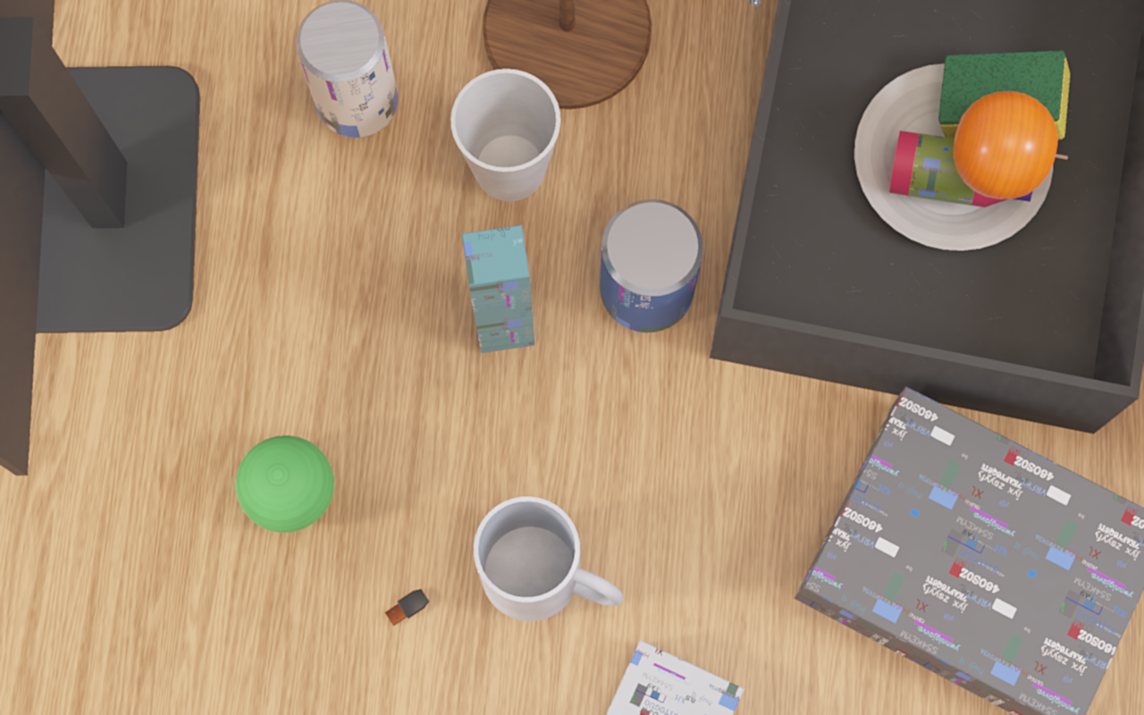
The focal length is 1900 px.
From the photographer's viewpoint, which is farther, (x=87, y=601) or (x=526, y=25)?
(x=526, y=25)

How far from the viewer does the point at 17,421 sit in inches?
50.44

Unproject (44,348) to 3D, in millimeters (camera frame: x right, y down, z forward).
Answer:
(-410, -7, 1473)

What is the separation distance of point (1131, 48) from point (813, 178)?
0.926 feet

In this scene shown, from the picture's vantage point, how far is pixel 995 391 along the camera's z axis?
1396mm

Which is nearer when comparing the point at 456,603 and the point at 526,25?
the point at 456,603

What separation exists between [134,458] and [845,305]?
1.841ft

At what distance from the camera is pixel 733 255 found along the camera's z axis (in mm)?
1366

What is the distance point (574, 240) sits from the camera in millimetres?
1495

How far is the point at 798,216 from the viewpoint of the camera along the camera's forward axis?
149.7 centimetres

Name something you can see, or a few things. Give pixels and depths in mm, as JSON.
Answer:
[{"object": "cup", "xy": [507, 131], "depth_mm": 1507}, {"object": "ball", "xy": [284, 483], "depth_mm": 1373}]

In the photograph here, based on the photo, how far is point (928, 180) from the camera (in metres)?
1.451

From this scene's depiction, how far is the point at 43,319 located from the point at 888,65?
27.48 inches

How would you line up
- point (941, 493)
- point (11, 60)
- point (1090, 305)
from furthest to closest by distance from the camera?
point (1090, 305) → point (941, 493) → point (11, 60)

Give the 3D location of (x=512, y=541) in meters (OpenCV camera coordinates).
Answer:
(-0.045, 0.138, 1.431)

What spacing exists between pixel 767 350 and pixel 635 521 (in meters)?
0.163

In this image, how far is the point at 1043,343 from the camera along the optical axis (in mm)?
1471

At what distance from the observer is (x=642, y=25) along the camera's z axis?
1.526 meters
